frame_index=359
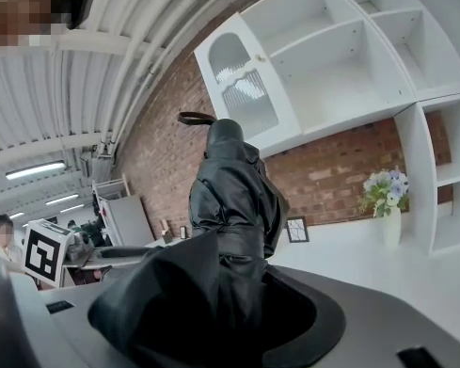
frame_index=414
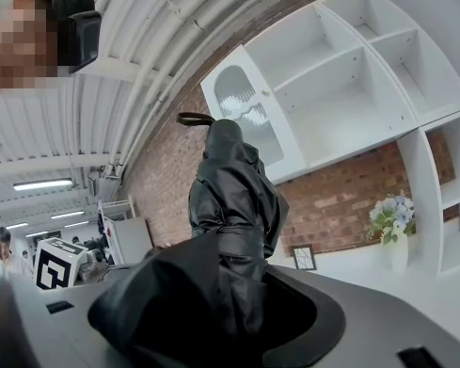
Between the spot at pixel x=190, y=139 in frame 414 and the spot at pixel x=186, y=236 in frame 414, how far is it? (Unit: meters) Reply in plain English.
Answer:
Between the spot at pixel x=186, y=236 in frame 414 and the spot at pixel x=190, y=139 in frame 414, the distance is 0.976 m.
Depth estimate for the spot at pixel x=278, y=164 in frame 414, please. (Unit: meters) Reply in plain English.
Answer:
Seen from the camera, the spot at pixel x=278, y=164 in frame 414 lies at a depth of 0.486 m.
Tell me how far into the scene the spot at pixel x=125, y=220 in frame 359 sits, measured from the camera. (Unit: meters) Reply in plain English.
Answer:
Relative to the camera, the spot at pixel x=125, y=220 in frame 359 sits at a depth of 1.752 m.
